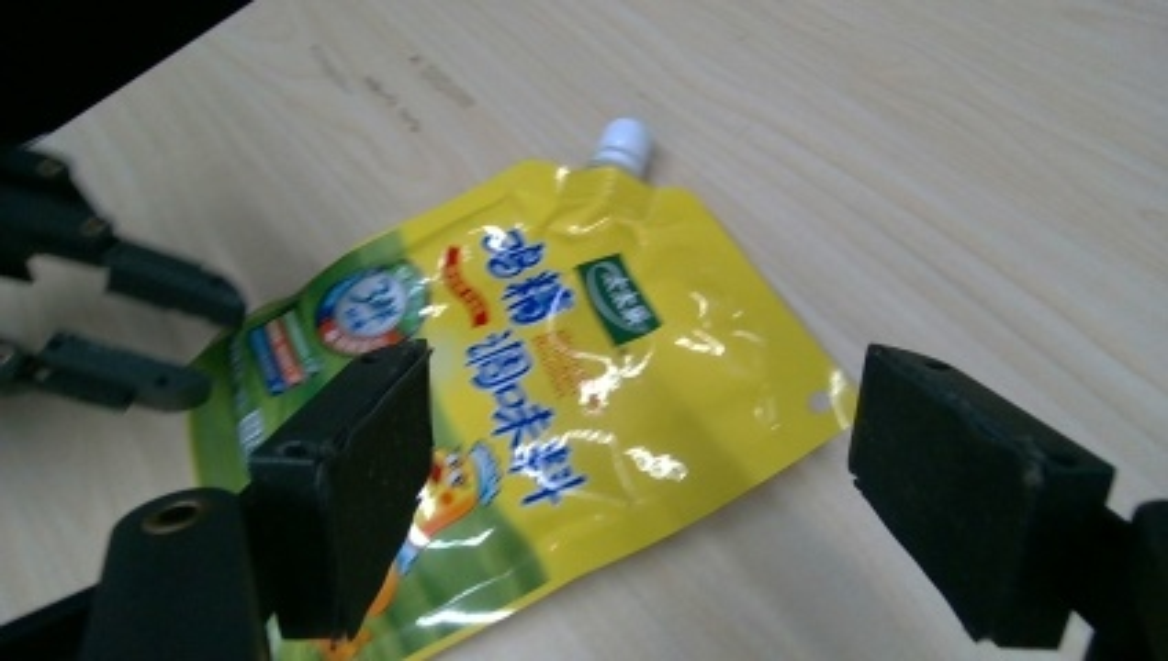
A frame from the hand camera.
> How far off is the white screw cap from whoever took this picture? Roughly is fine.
23 cm
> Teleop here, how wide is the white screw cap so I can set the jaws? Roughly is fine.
2 cm
